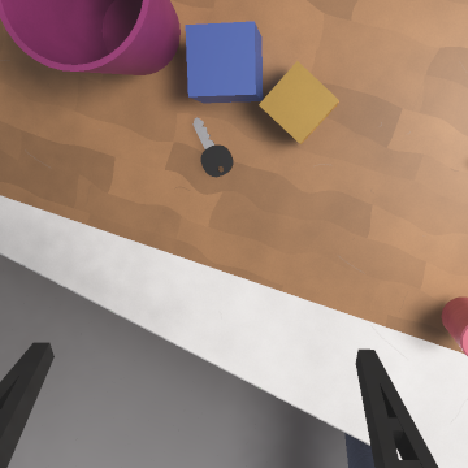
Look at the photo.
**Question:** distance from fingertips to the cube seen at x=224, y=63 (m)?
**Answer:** 0.212 metres

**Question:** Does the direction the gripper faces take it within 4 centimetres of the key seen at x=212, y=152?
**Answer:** No

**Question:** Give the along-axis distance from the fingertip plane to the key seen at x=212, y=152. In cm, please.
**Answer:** 22.5 centimetres

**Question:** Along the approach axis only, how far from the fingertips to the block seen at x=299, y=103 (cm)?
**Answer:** 20.5 centimetres

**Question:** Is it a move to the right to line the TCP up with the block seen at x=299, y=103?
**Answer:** Yes

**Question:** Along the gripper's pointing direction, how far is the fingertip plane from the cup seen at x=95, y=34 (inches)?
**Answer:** 10.0 inches

